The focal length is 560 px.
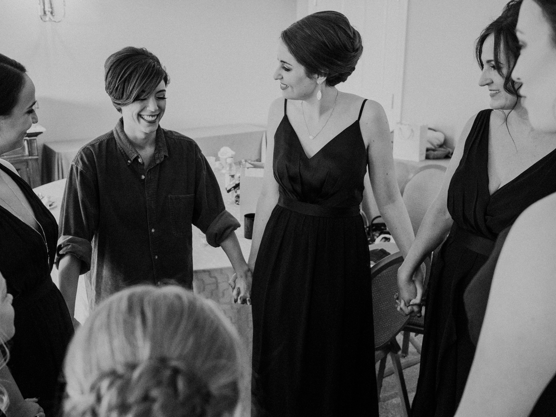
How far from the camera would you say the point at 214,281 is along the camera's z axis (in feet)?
8.14

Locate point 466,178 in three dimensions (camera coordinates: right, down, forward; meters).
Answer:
(0.57, -0.09, 1.71)

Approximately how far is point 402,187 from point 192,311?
151 inches

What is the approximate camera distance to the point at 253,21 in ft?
21.7

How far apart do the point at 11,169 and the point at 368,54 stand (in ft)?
16.1

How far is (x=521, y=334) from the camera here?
75cm

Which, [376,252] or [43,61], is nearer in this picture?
[376,252]

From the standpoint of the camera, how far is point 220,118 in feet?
22.0

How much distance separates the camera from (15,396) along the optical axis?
1.38 metres

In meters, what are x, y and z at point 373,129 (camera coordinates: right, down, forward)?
(0.34, -0.28, 1.98)

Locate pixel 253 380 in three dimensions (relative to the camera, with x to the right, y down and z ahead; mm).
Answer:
(-96, 680, 2202)

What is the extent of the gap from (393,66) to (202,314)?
537cm

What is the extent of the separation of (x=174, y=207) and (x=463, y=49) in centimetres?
376

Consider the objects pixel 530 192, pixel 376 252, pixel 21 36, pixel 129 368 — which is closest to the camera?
pixel 129 368

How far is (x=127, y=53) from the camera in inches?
73.1

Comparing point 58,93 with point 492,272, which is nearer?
point 492,272

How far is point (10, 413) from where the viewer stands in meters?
1.36

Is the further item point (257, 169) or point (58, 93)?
point (58, 93)

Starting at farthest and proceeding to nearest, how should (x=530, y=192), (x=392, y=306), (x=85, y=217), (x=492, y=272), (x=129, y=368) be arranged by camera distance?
1. (x=392, y=306)
2. (x=85, y=217)
3. (x=530, y=192)
4. (x=492, y=272)
5. (x=129, y=368)

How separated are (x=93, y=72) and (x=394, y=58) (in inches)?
121

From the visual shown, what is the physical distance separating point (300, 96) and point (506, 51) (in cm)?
70

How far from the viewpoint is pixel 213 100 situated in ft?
21.6

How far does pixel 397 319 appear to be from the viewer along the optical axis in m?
2.21
